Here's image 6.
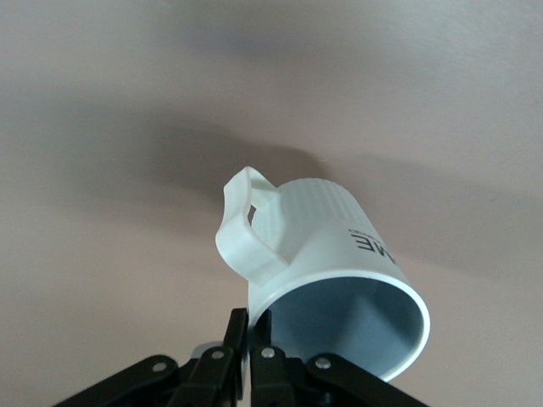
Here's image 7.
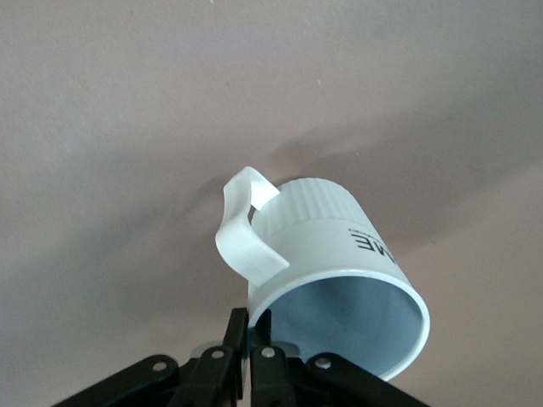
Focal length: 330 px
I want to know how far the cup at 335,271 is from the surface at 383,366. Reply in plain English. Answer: About 2.7 inches apart.
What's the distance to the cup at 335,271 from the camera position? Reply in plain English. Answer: Depth: 5.2 inches.
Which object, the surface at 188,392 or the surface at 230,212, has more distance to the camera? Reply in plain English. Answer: The surface at 230,212, by depth.
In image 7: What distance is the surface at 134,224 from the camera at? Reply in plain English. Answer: It's roughly 9.9 inches from the lens.
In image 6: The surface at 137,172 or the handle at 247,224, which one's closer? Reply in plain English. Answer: It's the handle at 247,224.
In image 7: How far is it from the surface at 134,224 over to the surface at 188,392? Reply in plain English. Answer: About 7.3 inches apart.
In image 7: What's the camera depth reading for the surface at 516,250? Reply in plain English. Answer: It's roughly 10.4 inches from the lens.
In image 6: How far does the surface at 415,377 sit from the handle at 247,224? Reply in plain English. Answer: About 13.7 inches.
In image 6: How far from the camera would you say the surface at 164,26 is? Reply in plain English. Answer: 9.2 inches.
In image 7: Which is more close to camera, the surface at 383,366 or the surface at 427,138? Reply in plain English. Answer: The surface at 383,366 is closest.
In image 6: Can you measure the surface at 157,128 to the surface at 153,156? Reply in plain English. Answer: Just about 1.1 inches.
